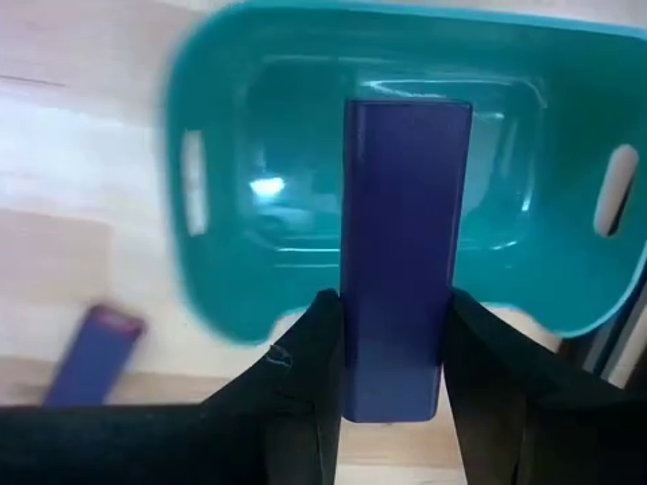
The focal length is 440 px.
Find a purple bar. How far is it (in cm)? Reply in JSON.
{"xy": [406, 135], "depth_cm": 8.5}
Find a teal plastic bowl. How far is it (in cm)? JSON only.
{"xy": [573, 86], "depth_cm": 17.2}
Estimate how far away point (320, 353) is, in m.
0.07
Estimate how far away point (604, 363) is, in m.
0.23
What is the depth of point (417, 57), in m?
0.17
